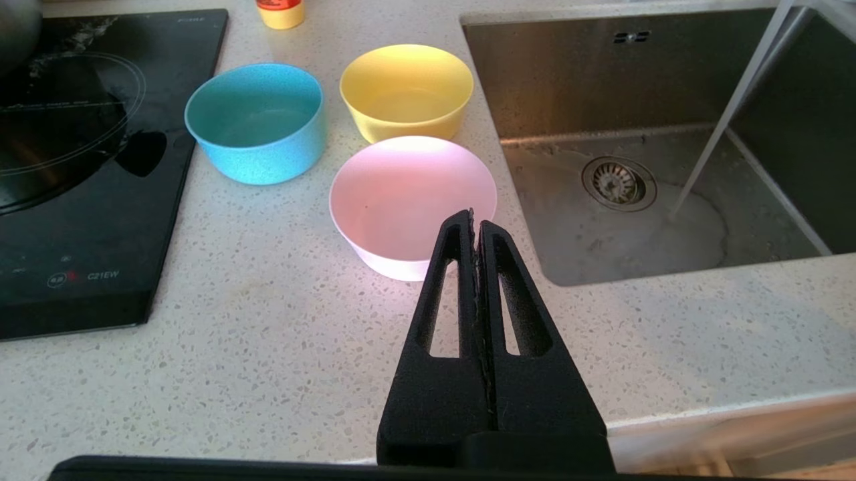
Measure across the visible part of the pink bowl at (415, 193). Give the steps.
Real size ≈ 11.8 cm
Endpoints: (353, 248), (465, 149)
Size in pixels = √((465 − 353)² + (248 − 149)²) = 149 px
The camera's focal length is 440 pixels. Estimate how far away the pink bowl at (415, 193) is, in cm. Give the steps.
Distance = focal length × real size ÷ size in pixels = 440 × 11.8 ÷ 149 = 34.8 cm
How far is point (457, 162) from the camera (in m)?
0.350
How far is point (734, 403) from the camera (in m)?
0.280
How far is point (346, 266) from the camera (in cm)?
33.9
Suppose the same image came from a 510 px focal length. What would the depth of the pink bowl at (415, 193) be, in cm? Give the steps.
Distance = focal length × real size ÷ size in pixels = 510 × 11.8 ÷ 149 = 40.4 cm
